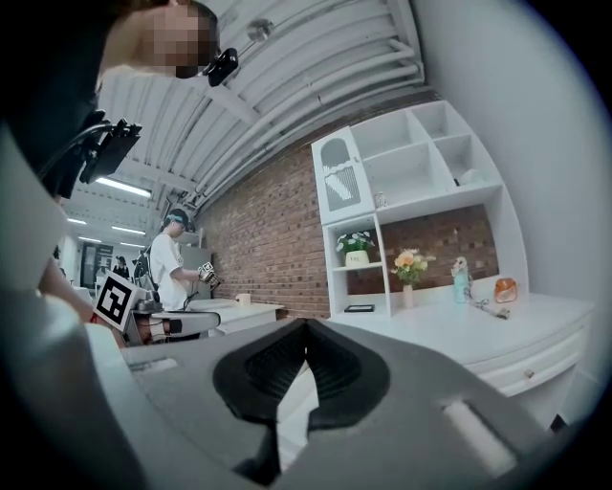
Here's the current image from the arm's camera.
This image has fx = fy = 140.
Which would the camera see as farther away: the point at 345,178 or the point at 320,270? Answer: It would be the point at 320,270.
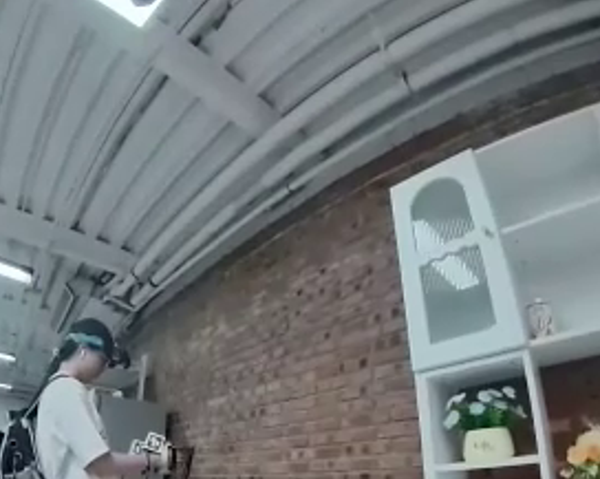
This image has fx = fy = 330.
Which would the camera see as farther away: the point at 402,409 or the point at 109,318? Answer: It would be the point at 109,318.
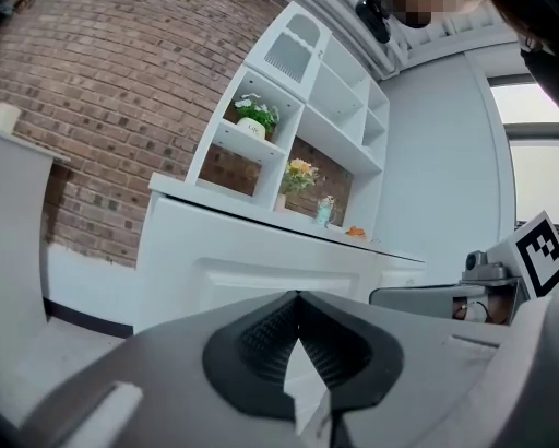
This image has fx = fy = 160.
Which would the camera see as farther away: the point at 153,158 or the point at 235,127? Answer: It would be the point at 153,158.
